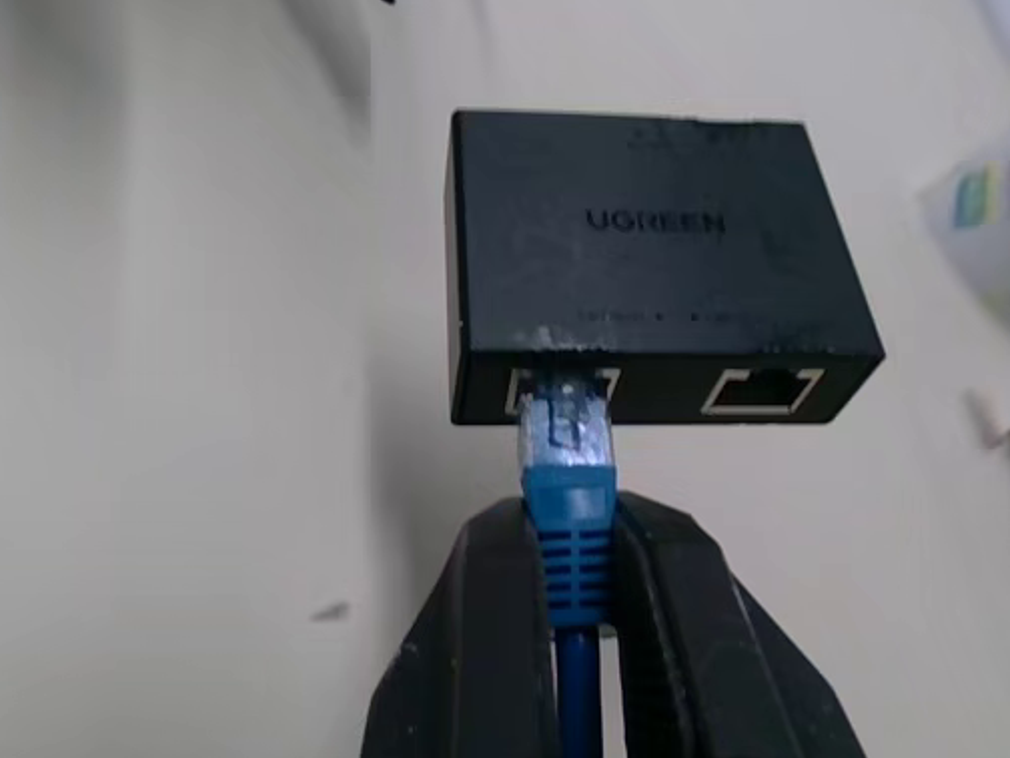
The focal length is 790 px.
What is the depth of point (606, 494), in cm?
9.4
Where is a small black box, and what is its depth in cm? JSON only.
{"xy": [662, 257], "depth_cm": 10.3}
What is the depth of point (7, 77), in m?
0.151
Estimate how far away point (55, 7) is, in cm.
16.5
